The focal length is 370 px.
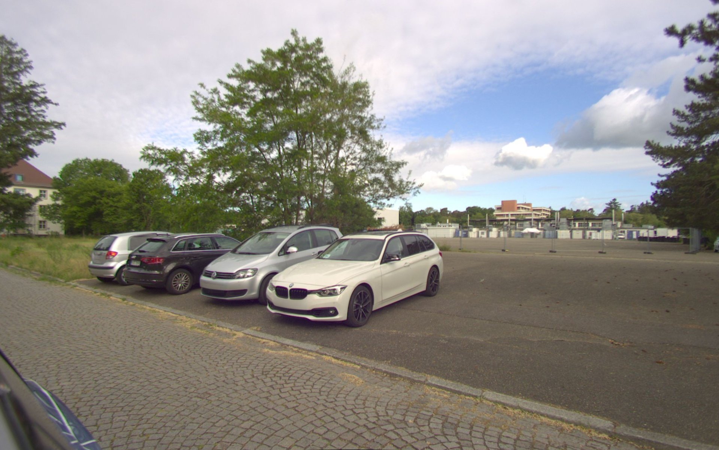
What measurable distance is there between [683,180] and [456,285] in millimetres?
38244

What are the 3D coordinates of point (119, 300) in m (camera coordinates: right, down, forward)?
(-5.48, 1.73, 8.74)

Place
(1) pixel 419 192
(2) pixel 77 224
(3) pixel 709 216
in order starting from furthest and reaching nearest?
(2) pixel 77 224 > (3) pixel 709 216 > (1) pixel 419 192

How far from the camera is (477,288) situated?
8703 millimetres

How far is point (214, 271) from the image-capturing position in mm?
7561

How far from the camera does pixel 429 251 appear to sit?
26.9 feet

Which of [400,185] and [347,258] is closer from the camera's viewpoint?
[347,258]

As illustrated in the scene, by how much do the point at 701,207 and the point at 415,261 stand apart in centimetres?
4076

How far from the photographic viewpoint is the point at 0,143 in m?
53.9

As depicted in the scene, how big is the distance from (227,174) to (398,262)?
11241 millimetres

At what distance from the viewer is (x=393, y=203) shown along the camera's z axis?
59.4 feet

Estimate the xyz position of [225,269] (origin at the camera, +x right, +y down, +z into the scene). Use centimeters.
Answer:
(-256, 88, 742)

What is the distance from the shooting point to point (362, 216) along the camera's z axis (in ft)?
73.4

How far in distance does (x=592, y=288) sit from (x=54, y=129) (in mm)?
73929

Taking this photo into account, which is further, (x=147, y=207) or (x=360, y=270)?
(x=147, y=207)

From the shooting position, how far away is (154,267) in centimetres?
868

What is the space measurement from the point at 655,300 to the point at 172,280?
10237 millimetres

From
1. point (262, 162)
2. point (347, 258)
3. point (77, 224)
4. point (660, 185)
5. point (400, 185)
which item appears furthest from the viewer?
point (77, 224)

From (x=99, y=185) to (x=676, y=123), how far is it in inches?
3372

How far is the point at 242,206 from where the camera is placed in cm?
1503

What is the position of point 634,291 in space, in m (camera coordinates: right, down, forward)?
(5.95, 1.41, 7.94)

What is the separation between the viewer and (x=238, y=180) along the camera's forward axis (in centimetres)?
1562

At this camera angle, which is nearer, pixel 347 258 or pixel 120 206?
pixel 347 258
